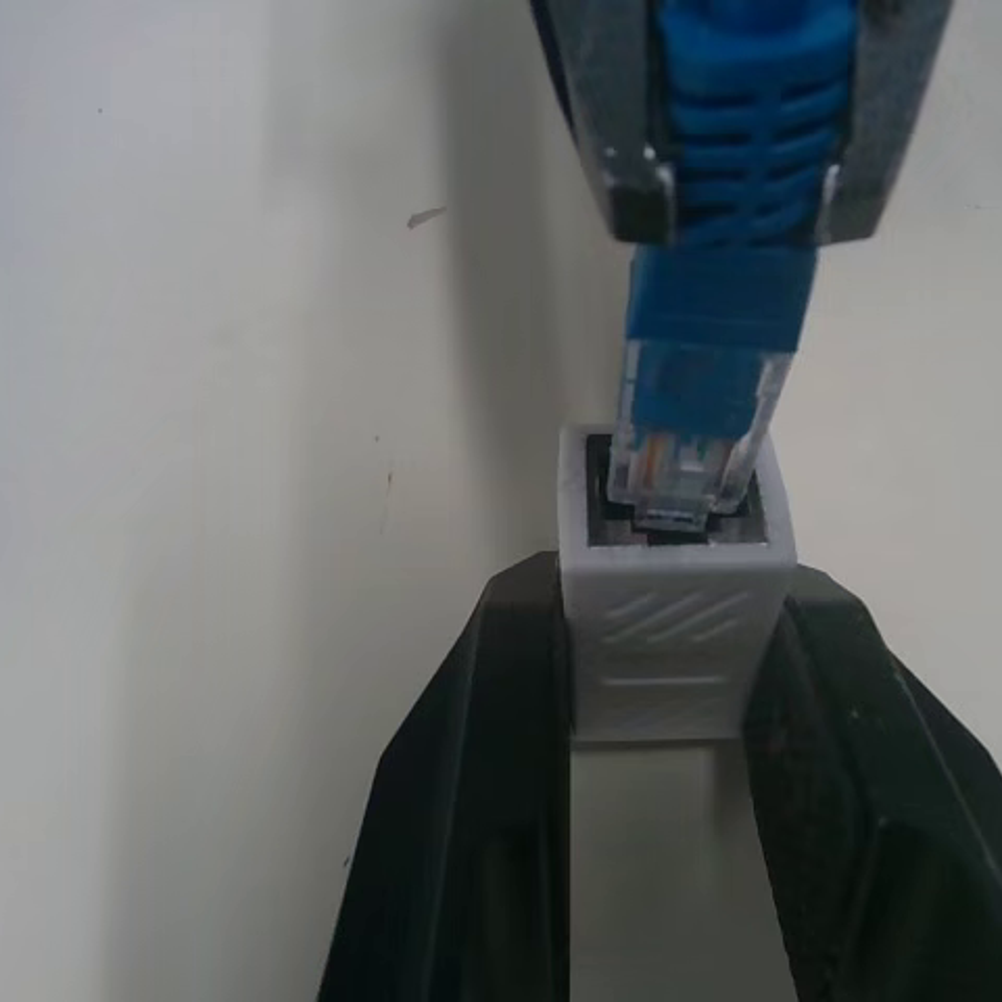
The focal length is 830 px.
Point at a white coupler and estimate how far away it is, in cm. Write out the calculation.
Position in the image: (677, 606)
Edges: (562, 585), (790, 585)
Span in the image = 790 − 562 = 228 px
True span ≈ 2.0 cm
Distance from the camera = focal length × true span / span in the image = 830 × 2.0 / 228 = 7.3 cm
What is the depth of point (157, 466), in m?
0.117
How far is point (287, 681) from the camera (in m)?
0.102
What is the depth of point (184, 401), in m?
0.123
